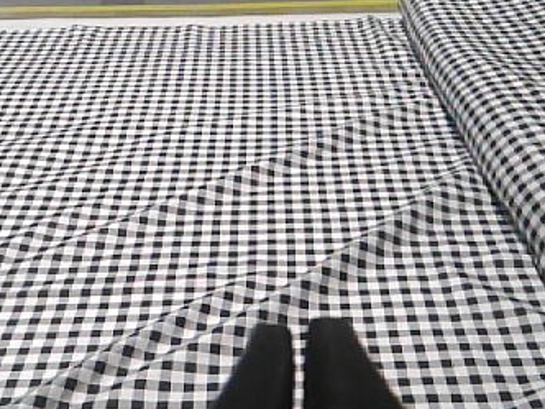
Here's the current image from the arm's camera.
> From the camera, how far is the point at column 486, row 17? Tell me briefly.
About 1.23 metres.
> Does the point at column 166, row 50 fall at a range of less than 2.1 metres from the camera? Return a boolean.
true
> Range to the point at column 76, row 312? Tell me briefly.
0.79 metres from the camera.
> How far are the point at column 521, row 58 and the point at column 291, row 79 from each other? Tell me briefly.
~0.34 metres
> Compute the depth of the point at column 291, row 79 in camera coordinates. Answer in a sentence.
It's about 1.23 metres away.
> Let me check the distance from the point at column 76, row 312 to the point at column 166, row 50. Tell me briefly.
Just about 0.66 metres.
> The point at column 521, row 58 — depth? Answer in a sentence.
I'd say 1.10 metres.
